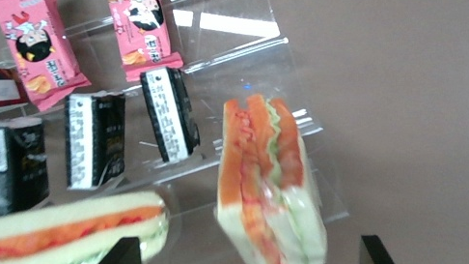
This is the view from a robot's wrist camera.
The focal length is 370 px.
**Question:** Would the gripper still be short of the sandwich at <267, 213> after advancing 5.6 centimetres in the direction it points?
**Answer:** no

